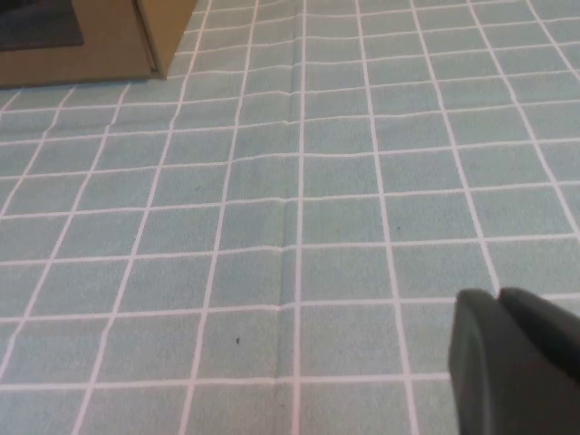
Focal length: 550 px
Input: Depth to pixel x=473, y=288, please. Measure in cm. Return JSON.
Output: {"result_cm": 26.4}
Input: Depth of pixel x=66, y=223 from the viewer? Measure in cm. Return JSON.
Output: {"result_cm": 33.5}
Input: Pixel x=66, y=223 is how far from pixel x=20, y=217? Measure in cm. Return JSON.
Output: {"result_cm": 3.3}
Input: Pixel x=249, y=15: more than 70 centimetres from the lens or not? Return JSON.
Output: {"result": false}
